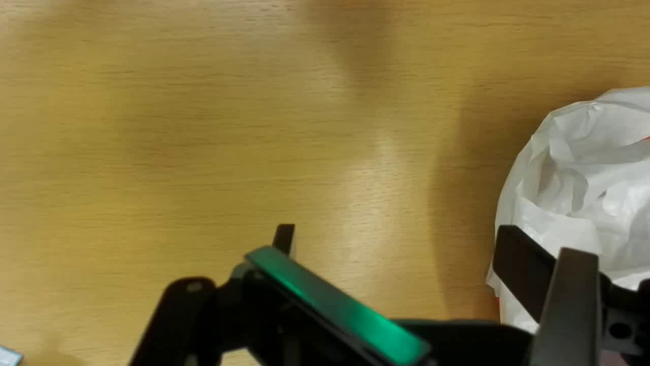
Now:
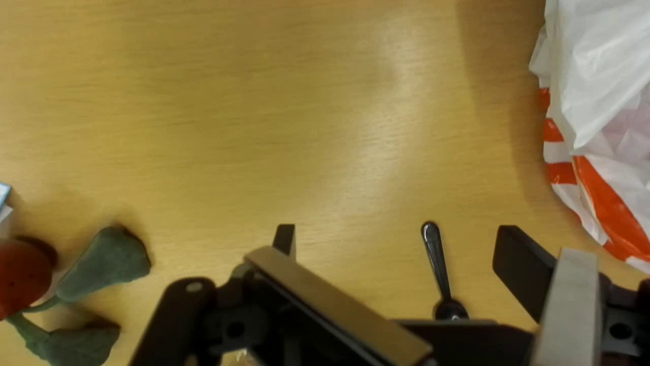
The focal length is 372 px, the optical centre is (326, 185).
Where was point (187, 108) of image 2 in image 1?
hidden
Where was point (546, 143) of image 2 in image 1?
hidden
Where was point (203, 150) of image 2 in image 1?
hidden
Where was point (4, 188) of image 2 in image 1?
[18, 357]
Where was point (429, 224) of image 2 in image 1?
out of view
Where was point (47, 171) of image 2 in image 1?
[65, 343]
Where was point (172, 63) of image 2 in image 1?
[200, 261]
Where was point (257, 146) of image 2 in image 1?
hidden
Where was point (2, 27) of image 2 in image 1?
[62, 226]
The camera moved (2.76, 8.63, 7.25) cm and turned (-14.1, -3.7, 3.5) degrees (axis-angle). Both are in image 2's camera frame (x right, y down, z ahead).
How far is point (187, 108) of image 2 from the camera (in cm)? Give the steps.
Same point in image 1: hidden, so can't triangulate
Estimated depth ≈ 31.1 cm
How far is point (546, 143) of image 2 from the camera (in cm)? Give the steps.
Same point in image 1: hidden, so can't triangulate
Estimated depth ≈ 29.7 cm
